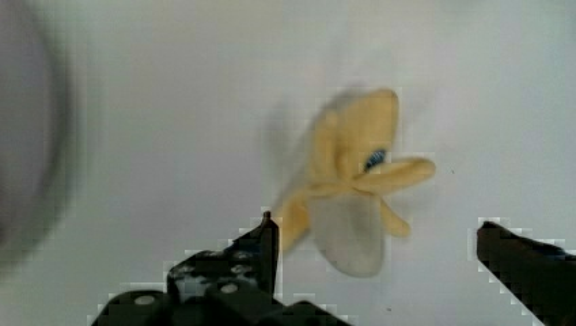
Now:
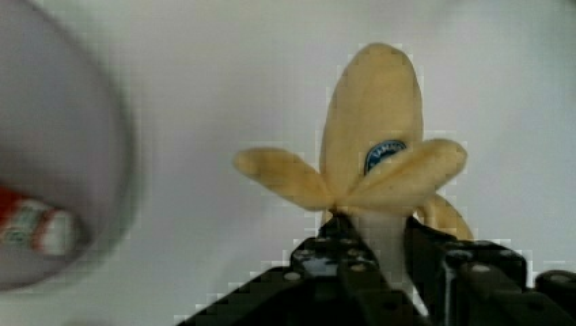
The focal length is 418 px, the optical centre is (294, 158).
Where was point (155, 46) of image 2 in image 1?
[126, 31]
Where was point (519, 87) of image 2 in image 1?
out of view
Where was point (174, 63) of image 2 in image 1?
[148, 51]
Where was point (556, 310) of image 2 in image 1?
on the gripper
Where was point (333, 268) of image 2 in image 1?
on the gripper
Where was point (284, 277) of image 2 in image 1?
on the gripper
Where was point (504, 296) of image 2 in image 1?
on the gripper
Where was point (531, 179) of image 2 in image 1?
out of view
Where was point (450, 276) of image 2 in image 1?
on the gripper
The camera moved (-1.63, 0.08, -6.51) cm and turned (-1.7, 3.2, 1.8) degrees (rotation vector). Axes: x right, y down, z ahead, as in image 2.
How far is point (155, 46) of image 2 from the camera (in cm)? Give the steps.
Same point in image 1: (126, 31)
Lens distortion: small
With the camera's turn undone = (126, 31) rotated by (1.7, -3.2, -1.8) degrees = (92, 20)
Shift in x = 92 - 155 = -63 px
Pixels from centre = 92 - 294 = -202 px
Depth = (focal length * move right - pixels from centre * move ahead) / shift = (418 * (-1.63) - (-202) * (-6.51)) / (-63) = (-681.34 - 1315.02) / (-63) = -1996.36 / (-63) = 31.7 cm
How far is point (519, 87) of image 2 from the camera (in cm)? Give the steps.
Same point in image 1: out of view, so can't triangulate
Depth by eye: about 32.1 cm
